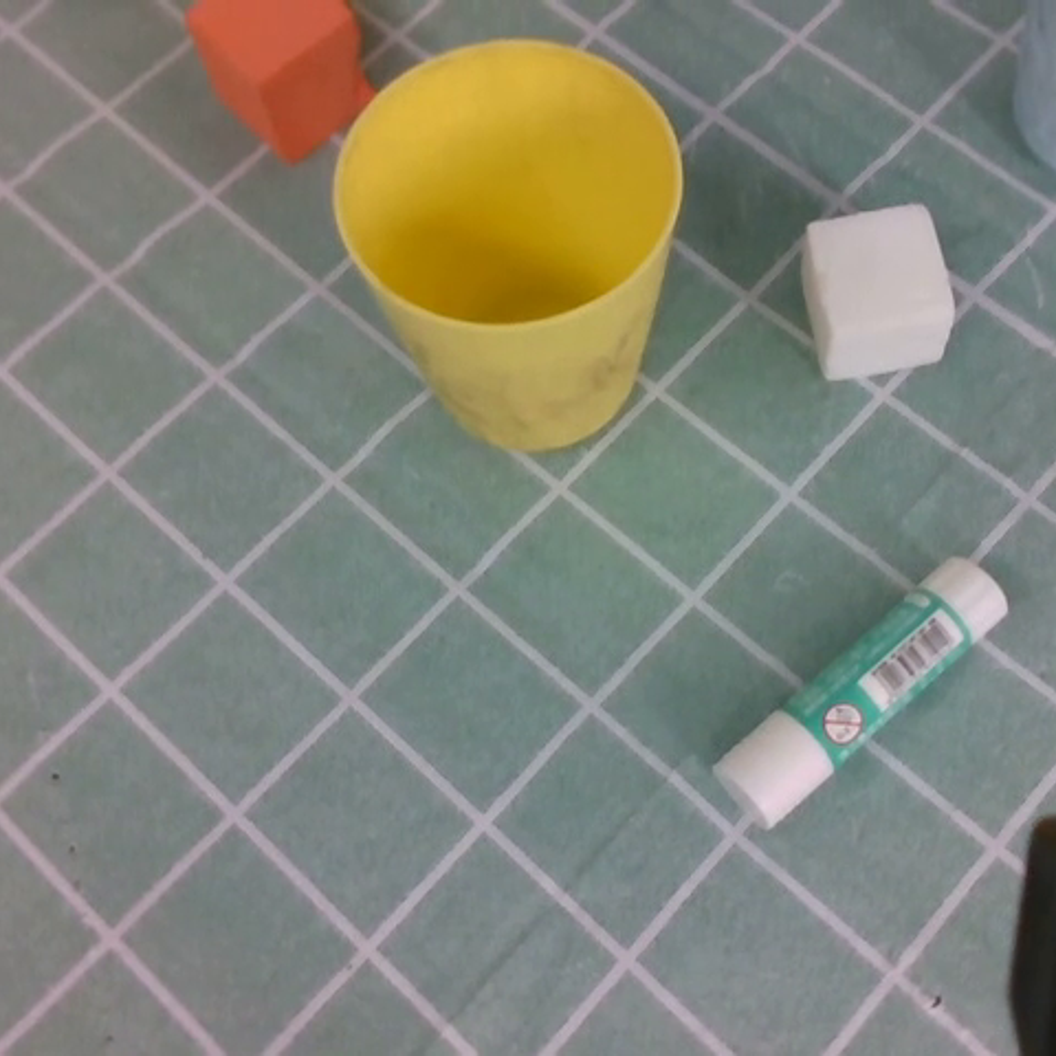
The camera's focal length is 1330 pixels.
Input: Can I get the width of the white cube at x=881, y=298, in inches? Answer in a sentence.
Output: The white cube at x=881, y=298 is approximately 1.4 inches in width.
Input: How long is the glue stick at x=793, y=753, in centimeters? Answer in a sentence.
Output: The longest measurement of the glue stick at x=793, y=753 is around 8.5 centimeters.
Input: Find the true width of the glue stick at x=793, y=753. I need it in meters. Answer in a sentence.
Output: From the image, the width of the glue stick at x=793, y=753 is estimated at 0.018 meters.
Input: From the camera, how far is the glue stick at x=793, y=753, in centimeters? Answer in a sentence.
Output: The estimated depth of the glue stick at x=793, y=753 from the camera is 31.6 centimeters.
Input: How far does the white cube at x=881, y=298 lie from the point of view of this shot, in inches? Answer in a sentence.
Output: The white cube at x=881, y=298 is at a depth of 13.9 inches.
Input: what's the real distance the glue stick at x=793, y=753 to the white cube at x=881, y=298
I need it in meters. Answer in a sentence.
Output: Measured point to point, the glue stick at x=793, y=753 and the white cube at x=881, y=298 are 0.124 meters apart.
